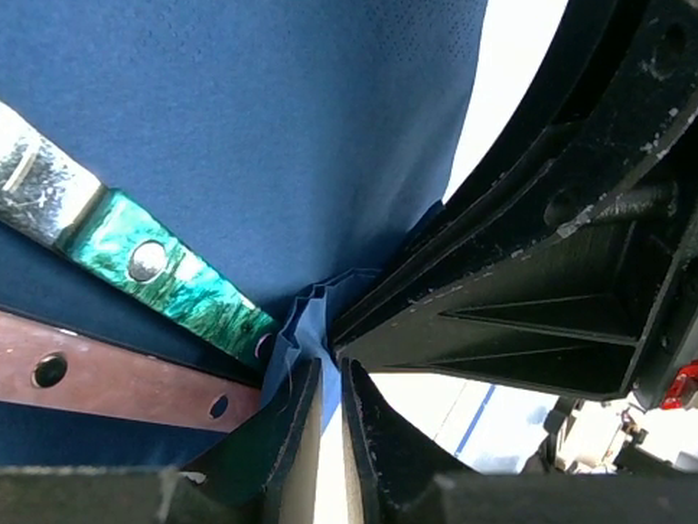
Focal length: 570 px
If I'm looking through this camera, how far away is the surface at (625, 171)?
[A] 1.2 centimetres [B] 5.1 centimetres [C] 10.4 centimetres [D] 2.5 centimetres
C
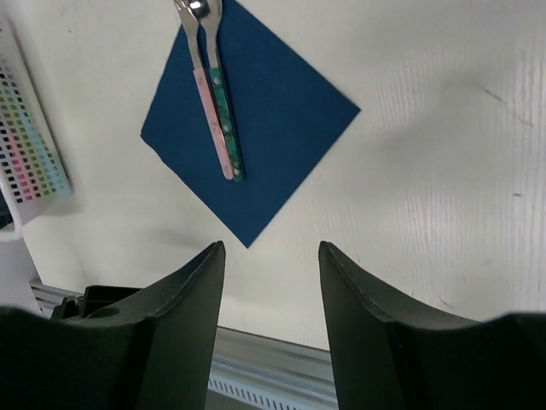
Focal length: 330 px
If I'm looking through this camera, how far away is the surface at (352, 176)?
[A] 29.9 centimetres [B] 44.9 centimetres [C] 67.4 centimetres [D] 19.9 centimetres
A
